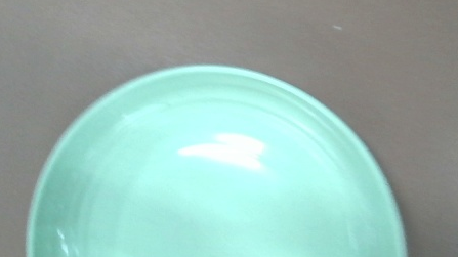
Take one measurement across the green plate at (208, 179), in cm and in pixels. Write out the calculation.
Actual size ≈ 19.1 cm
Edges: (32, 207), (397, 210)
Apparent size = √((397 - 32)² + (210 - 207)²) = 365 px
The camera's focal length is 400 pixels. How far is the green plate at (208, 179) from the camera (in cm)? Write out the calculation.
Distance = focal length × actual size / apparent size = 400 × 19.1 / 365 = 20.9 cm
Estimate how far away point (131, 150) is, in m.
0.225
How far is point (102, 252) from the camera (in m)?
0.234
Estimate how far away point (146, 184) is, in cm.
22.9
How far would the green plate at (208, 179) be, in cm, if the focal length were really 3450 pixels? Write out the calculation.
Distance = focal length × actual size / apparent size = 3450 × 19.1 / 365 = 180.5 cm
